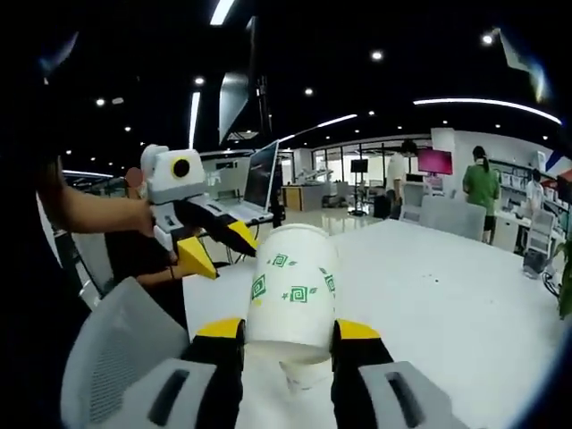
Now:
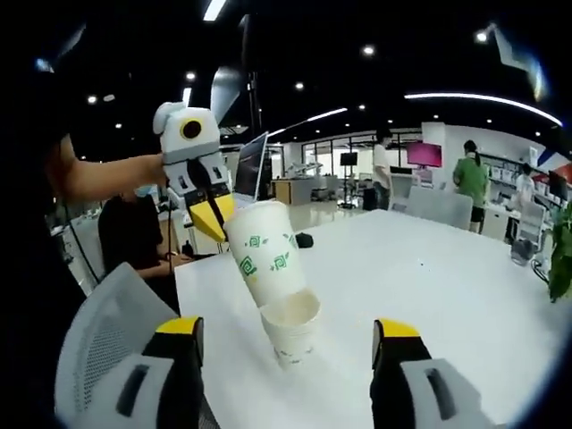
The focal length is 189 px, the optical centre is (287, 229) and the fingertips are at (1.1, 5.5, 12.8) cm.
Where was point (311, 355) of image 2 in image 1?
[321, 380]
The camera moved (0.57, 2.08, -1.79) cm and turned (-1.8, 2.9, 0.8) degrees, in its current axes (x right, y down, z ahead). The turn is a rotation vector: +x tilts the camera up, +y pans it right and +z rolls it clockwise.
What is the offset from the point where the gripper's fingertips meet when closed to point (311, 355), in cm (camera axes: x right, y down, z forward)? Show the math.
Same point in image 1: (321, 380)
Lens distortion: too large to triangulate
Estimated depth: about 24.3 cm
Right of the camera: about 3.8 cm
Down from the camera: about 19.5 cm
From the fingertips = (right, down, depth) - fingertips = (3.8, 19.5, 24.3) - (1.1, 5.5, 12.8) = (2.7, 14.0, 11.5) cm
Between the fingers? no
